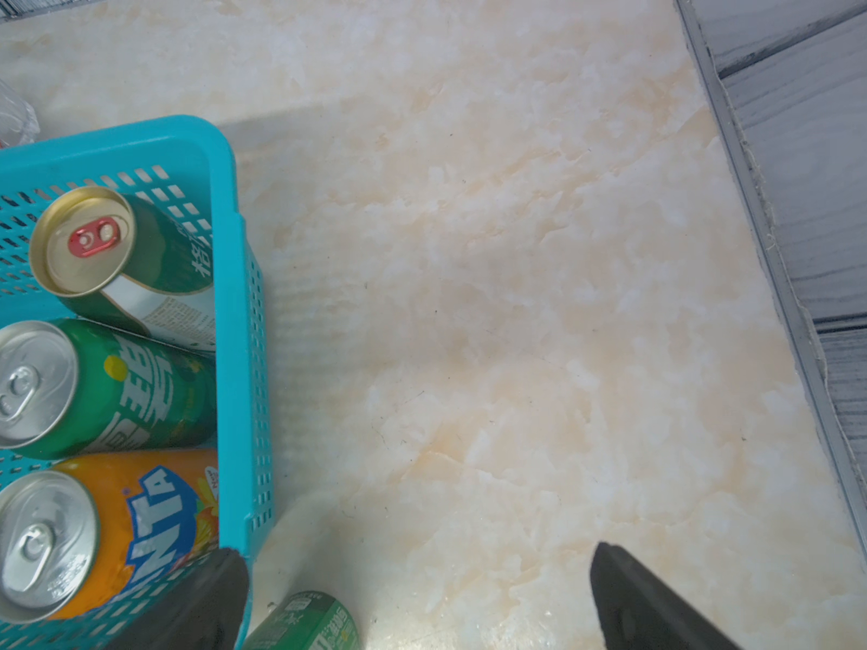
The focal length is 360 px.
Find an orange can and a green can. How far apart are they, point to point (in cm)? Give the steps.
Orange can: pixel (97, 524), depth ≈ 14.9 cm
Green can: pixel (71, 387), depth ≈ 16.1 cm
Offset in the image plane ≈ 5.6 cm
Depth offset = 16.1 - 14.9 = 1.2 cm
Distance = sqrt(offset in the image plane^2 + depth offset^2) = sqrt(5.6^2 + 1.2^2) = 5.7 cm
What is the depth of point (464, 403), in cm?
25.9
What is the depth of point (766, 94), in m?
0.292
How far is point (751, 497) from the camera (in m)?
0.235
